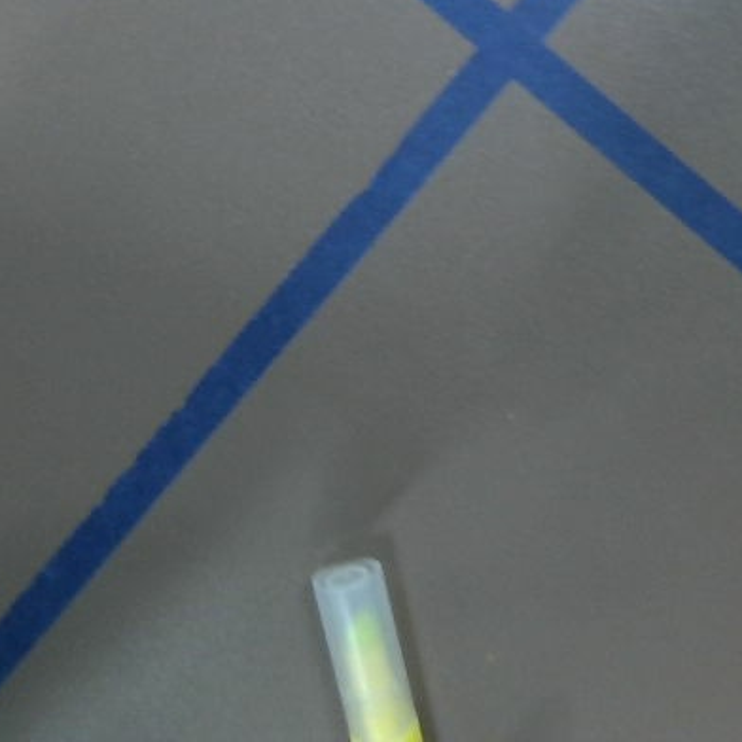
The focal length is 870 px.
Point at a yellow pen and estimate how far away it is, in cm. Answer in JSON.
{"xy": [353, 595], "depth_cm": 19.4}
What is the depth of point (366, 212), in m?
0.196
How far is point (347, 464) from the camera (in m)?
0.200
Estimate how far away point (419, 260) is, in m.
0.196
